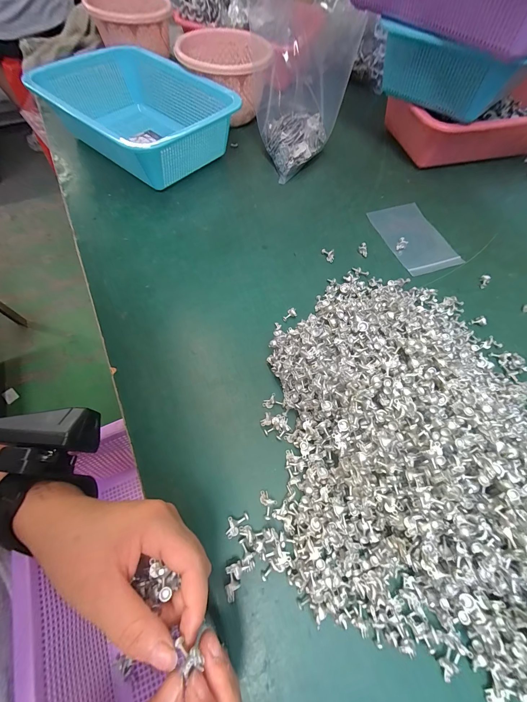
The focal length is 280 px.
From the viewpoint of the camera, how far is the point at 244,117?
47.8 centimetres

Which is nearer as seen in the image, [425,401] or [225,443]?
[425,401]

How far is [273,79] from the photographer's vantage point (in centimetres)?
39.7

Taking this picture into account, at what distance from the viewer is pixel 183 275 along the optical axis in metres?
0.331

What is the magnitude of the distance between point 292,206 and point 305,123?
0.449 ft

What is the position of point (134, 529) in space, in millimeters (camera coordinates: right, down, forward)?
(-72, 100, 155)

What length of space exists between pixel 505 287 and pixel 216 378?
0.366m

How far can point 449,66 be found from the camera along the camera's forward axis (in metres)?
0.341

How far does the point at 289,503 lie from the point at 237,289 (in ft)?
0.739

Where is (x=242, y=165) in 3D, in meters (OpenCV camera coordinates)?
(-0.033, -0.295, 0.438)

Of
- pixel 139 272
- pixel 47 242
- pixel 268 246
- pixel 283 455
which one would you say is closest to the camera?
pixel 283 455

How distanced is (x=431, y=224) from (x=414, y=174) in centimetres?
12.0

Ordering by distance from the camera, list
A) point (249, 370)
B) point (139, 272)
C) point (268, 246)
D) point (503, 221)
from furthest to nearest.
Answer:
point (503, 221)
point (268, 246)
point (139, 272)
point (249, 370)

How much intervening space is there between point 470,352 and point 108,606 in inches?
13.38

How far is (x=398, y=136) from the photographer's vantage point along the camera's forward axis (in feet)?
1.498

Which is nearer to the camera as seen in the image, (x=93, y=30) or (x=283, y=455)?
(x=283, y=455)

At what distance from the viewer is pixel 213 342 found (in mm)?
293

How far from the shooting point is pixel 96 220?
1.180 feet

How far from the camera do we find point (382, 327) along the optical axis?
24.6cm

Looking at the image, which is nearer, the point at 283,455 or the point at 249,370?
the point at 283,455

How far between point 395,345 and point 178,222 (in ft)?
1.008

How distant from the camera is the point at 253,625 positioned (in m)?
0.191

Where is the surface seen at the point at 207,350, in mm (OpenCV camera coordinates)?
(-59, -1, 289)
